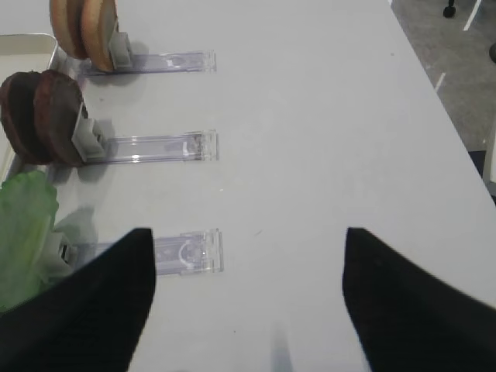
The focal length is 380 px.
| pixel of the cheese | not in frame |
| pixel of the lettuce | x=23, y=233 |
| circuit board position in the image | not visible |
